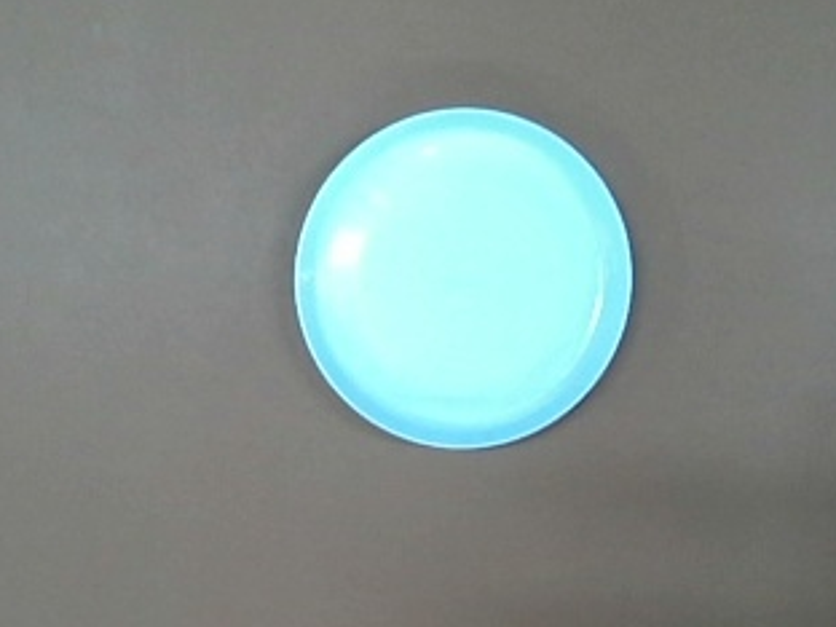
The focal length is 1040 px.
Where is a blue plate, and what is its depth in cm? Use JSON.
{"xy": [464, 266], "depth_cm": 58.5}
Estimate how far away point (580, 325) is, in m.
0.58
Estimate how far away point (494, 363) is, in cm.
59.1
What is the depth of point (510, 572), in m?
0.61
